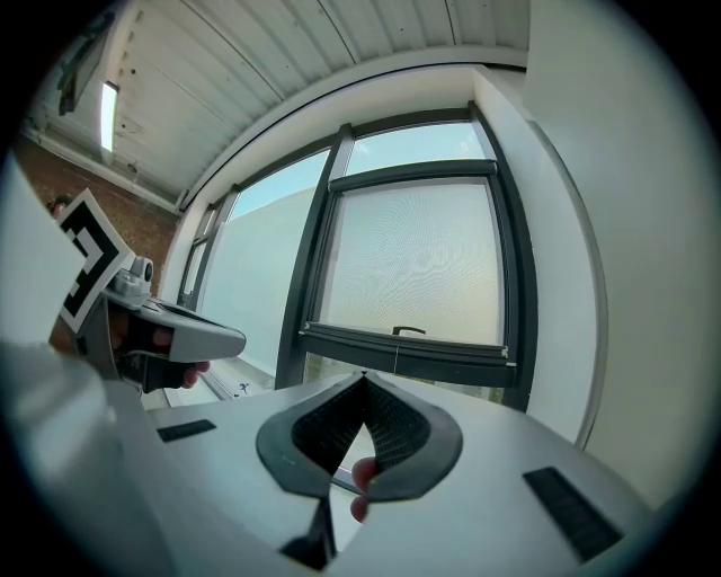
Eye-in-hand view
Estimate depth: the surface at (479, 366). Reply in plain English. From the lens, the surface at (479, 366) is about 46.1 cm away.
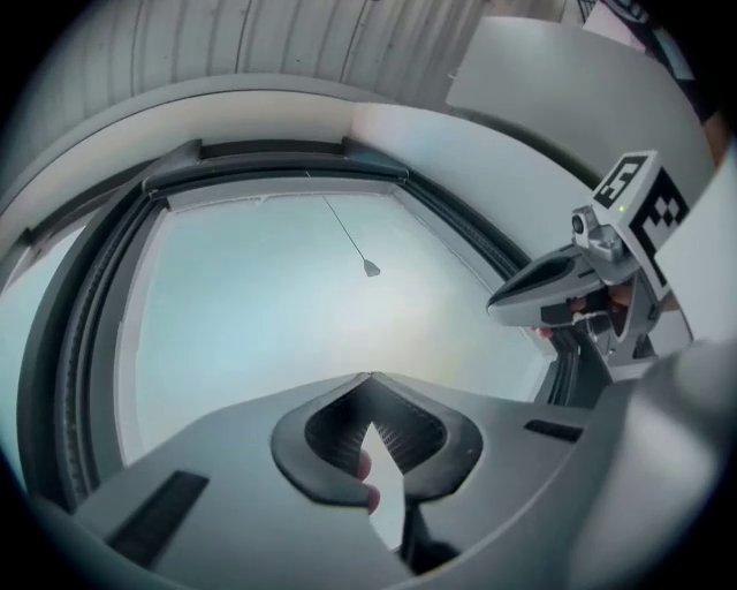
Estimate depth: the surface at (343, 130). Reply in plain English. From the lens, the surface at (343, 130) is about 91.6 cm away.
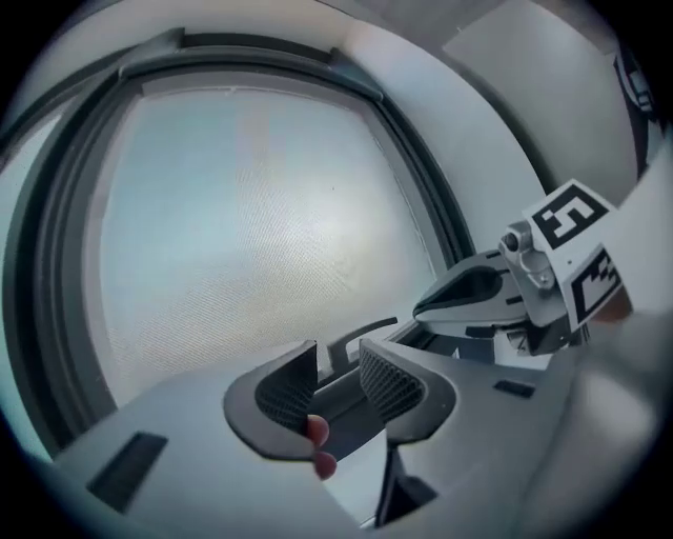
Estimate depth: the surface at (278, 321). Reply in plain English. From the lens, the surface at (278, 321) is about 20.7 cm away.
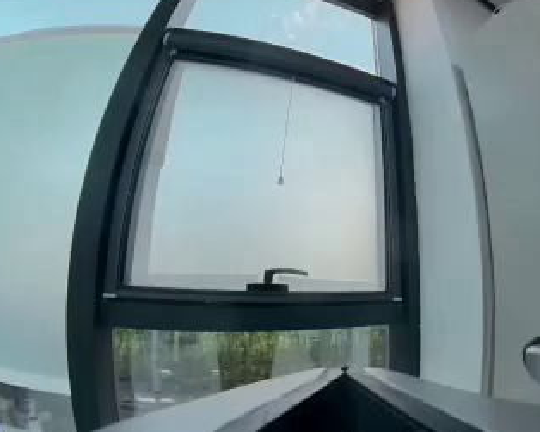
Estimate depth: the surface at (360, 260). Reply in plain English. From the lens, the surface at (360, 260) is about 79.4 cm away.
